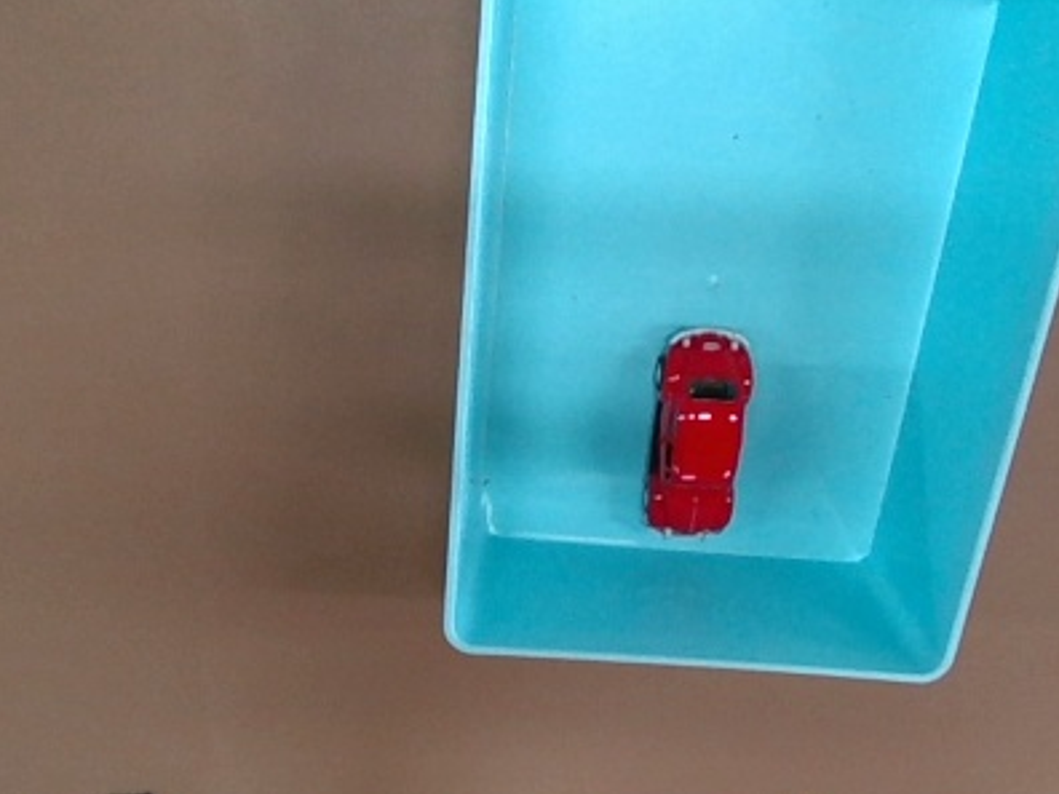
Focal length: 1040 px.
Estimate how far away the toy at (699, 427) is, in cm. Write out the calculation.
Actual span ≈ 10.4 cm
Endpoints: (691, 532), (708, 330)
Span in the image = sqrt((708 - 691)^2 + (532 - 330)^2) = 203 px
Depth = focal length * actual span / span in the image = 1040 * 10.4 / 203 = 53.3 cm
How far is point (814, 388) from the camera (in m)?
0.540
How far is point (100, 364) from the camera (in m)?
0.528
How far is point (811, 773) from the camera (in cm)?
63.9
